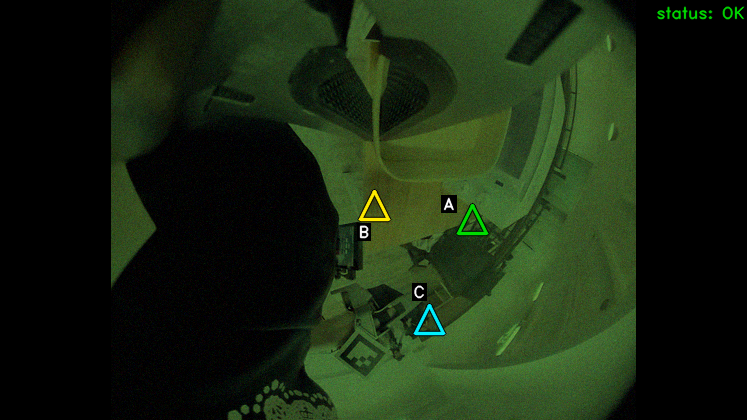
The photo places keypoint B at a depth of 0.406 m.
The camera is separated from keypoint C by 3.428 m.
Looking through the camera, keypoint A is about 0.702 m away.
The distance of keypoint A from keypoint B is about 0.670 m.
